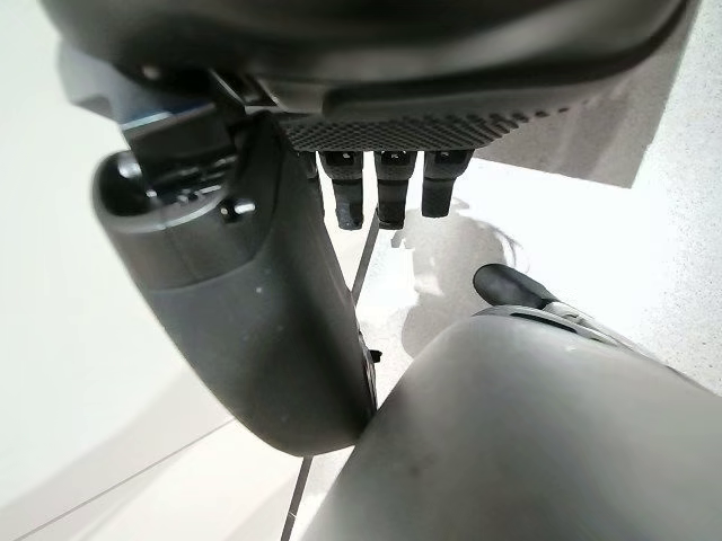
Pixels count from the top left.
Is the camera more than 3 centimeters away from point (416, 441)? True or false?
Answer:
true
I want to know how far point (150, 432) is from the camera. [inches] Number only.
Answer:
11.6
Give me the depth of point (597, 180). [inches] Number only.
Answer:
22.3
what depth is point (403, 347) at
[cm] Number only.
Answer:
70.3
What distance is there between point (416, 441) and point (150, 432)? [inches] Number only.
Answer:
12.0
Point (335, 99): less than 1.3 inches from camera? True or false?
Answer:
false
